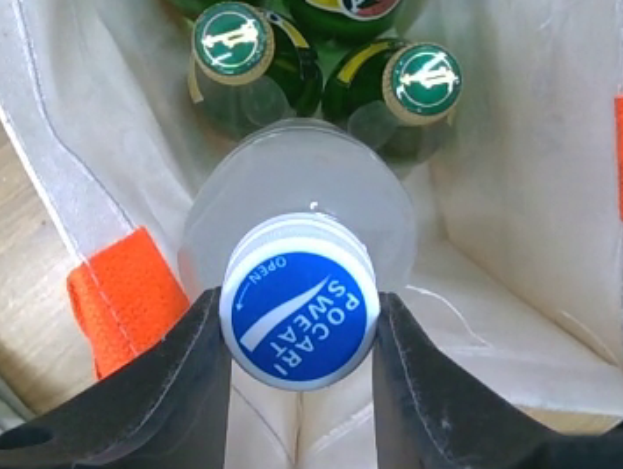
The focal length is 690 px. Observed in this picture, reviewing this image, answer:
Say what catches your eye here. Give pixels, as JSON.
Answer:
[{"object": "clear plastic beverage bottle", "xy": [295, 202]}]

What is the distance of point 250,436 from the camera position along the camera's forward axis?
0.201 m

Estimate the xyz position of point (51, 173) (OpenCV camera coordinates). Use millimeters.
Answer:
(-68, -16, 183)

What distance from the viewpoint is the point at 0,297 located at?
0.436m

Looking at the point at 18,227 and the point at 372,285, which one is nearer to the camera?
the point at 372,285

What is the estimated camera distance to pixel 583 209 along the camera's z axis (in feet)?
0.755

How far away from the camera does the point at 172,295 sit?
0.202m

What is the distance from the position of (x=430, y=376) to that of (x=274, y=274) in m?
0.039

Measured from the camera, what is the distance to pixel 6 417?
40.8cm

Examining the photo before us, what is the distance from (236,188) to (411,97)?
97 mm

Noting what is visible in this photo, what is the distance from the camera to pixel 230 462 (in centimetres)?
18.9

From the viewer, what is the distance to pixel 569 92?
0.233 meters

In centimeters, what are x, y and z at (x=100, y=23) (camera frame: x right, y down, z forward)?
(-8.5, -8.5, 27.9)

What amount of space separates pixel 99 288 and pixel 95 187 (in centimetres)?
3.3

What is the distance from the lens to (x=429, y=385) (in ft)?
0.301

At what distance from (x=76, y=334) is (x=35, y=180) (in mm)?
284

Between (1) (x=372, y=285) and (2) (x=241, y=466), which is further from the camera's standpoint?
(2) (x=241, y=466)

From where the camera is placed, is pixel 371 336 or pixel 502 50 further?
pixel 502 50
